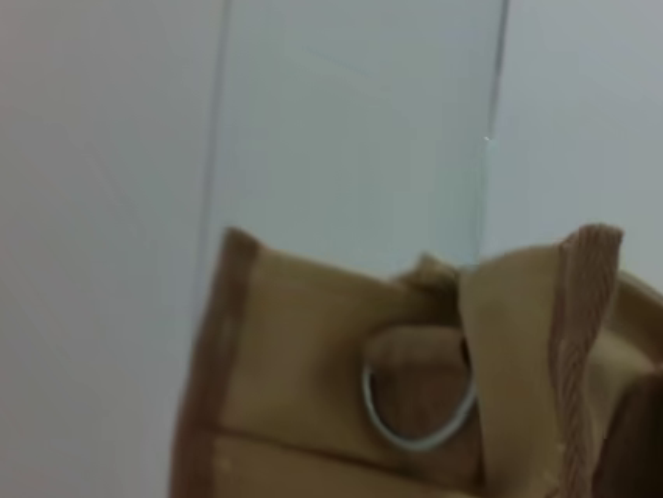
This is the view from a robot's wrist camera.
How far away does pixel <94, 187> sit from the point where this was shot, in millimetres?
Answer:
566 mm
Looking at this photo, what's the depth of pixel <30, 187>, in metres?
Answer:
0.525 m
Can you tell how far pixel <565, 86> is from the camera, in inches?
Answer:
38.9 in
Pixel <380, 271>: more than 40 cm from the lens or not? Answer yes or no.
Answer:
yes
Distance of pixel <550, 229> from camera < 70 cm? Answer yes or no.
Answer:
no
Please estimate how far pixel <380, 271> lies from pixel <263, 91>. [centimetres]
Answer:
24.7 cm
